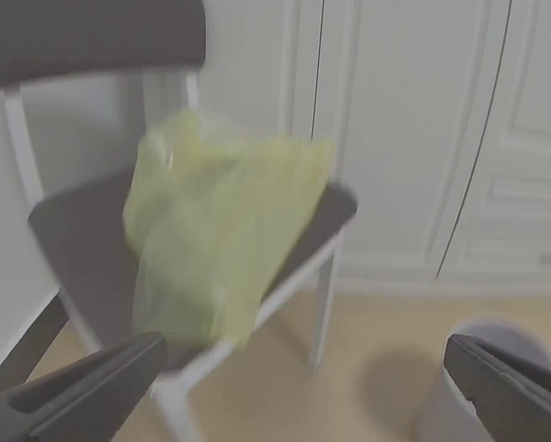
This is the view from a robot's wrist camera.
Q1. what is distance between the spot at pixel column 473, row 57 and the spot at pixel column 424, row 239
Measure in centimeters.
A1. About 46.9 cm.

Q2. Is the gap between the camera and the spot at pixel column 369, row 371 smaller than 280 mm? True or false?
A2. False.

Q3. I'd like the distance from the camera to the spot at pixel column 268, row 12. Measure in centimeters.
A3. About 52.7 cm.

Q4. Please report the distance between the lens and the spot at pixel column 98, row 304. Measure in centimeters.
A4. About 26.7 cm.

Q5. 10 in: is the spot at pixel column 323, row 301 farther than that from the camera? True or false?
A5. True.

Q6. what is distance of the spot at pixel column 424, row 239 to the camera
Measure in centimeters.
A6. About 76.8 cm.

